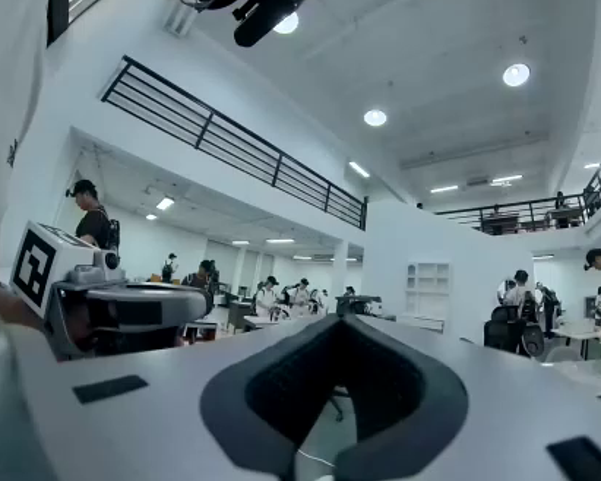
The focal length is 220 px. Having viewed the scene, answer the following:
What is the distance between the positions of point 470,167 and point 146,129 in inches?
356.76

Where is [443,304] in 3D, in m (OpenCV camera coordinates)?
(2.818, 1.400, 3.857)

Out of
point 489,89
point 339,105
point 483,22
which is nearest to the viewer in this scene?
point 483,22

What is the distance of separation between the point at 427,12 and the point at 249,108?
12.736 feet

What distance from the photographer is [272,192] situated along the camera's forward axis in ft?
13.041

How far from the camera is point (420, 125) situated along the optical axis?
5143mm

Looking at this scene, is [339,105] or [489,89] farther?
[339,105]

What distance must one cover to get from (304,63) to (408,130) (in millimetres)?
3582

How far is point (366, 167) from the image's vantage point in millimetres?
6244

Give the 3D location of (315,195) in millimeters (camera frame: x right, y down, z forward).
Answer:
(321, -1038, 5008)

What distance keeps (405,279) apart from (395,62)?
4938 millimetres

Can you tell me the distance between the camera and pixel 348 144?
5.568 meters

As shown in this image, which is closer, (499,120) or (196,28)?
(196,28)

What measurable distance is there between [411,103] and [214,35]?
189.65 inches

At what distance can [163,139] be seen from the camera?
2.734 metres

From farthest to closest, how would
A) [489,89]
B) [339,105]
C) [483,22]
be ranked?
[339,105] → [489,89] → [483,22]

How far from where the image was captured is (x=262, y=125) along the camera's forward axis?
157.13 inches

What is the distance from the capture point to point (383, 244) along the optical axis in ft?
17.268

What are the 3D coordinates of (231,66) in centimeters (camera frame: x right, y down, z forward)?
(-146.7, -324.6, 347.0)

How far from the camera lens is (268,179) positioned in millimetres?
4165

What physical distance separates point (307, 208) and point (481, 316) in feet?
13.487

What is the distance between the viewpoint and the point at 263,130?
4025mm

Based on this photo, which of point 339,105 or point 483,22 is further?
point 339,105
